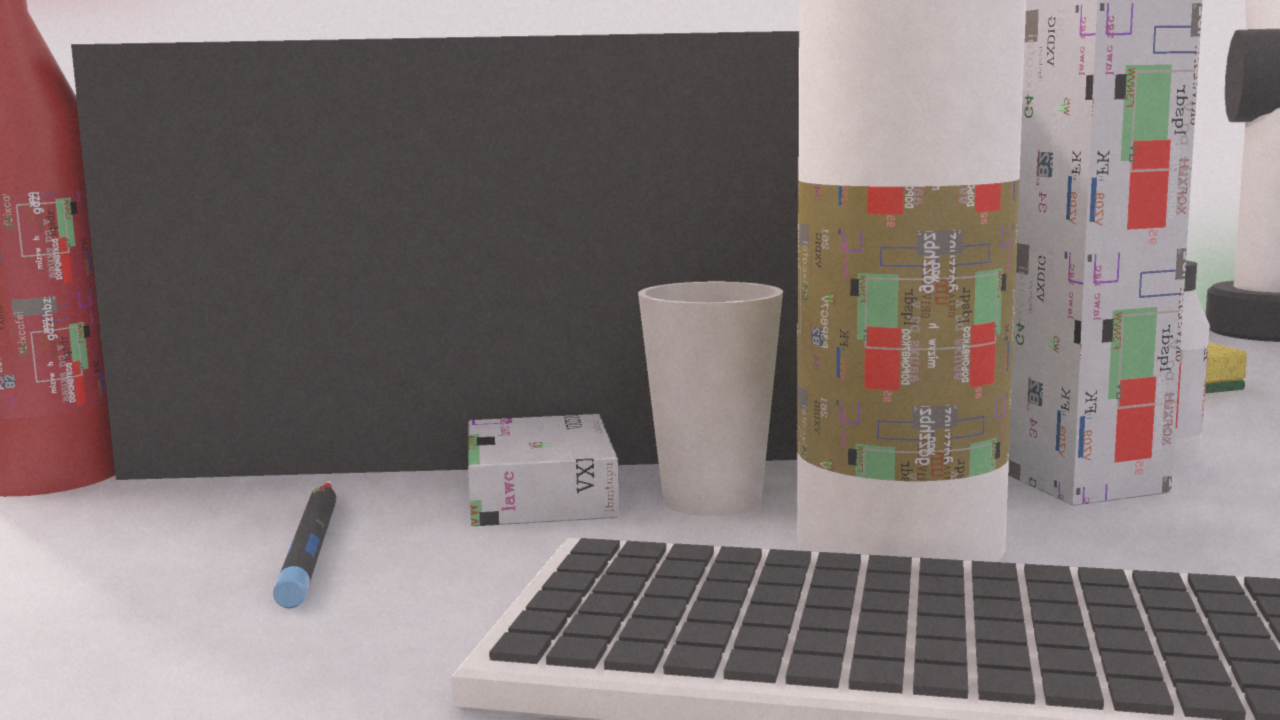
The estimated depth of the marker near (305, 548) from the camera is 53 cm.
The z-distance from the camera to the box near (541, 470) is 59 cm.
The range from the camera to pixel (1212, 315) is 101 cm.
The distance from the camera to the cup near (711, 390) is 58 cm.
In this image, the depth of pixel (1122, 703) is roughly 38 cm.
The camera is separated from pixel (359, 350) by 67 cm.
